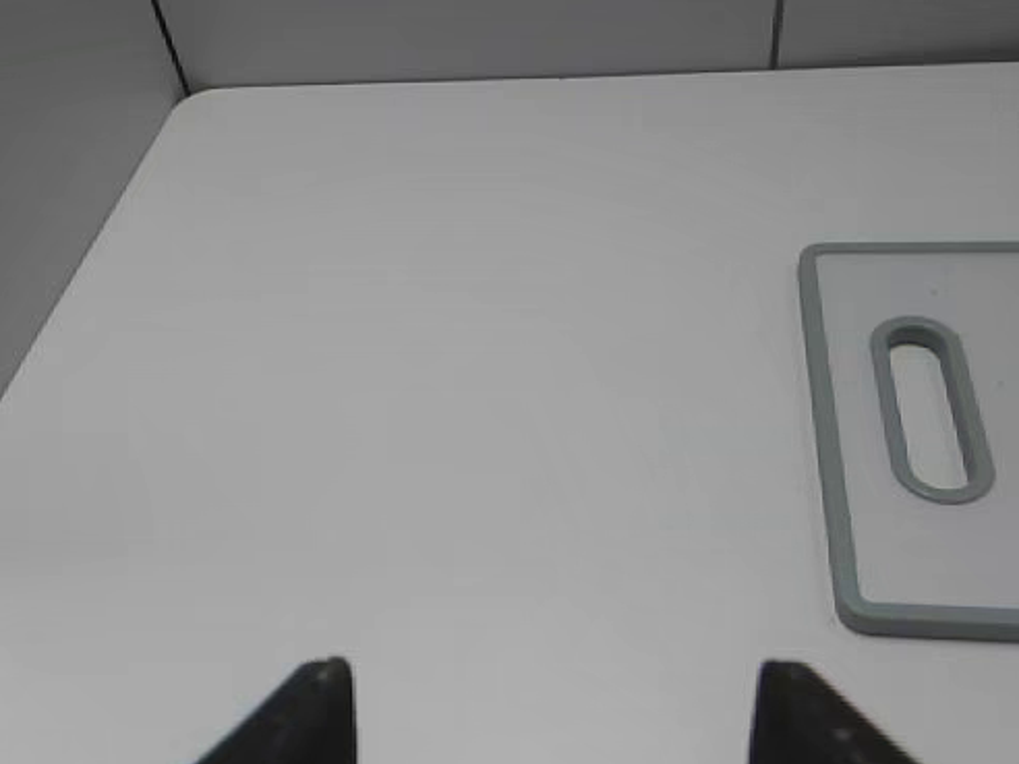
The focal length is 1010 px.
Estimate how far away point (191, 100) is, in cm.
69.3
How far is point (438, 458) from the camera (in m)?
0.46
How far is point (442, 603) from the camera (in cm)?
40.7
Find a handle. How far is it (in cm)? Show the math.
Pixel: (924, 332)
Edges: (884, 422), (974, 399)
Apparent size = √((974 - 884)² + (422 - 399)²) = 93 px
Actual size ≈ 4.1 cm
Depth = focal length × actual size / apparent size = 1010 × 4.1 / 93 = 44.5 cm
